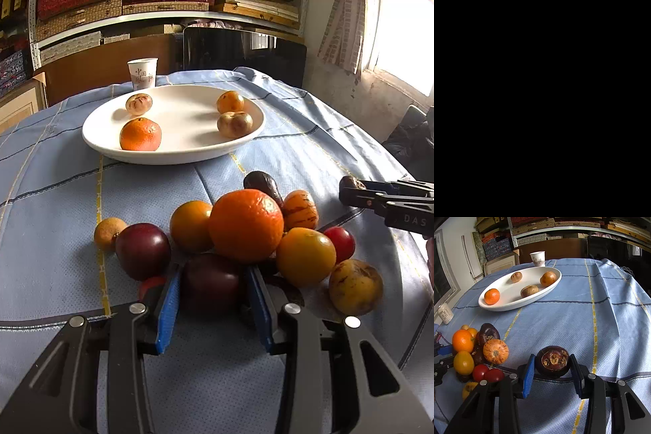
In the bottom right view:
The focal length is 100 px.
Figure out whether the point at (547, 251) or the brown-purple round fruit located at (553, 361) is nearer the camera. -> The brown-purple round fruit located at (553, 361)
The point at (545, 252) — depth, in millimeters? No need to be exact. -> 1053 mm
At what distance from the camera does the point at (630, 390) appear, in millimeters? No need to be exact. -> 42 mm
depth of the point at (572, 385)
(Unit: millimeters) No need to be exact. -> 107 mm
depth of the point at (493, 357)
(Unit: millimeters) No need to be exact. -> 133 mm
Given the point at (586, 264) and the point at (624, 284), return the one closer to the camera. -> The point at (624, 284)
